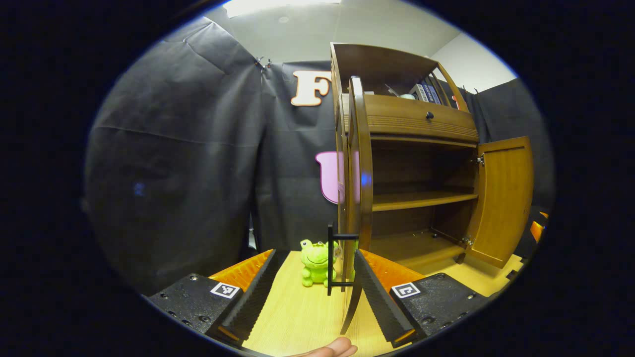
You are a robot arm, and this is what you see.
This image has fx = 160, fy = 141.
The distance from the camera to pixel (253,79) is 63.9 centimetres.
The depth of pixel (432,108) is 37.9 centimetres.
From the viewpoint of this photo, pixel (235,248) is 47.9 centimetres away.
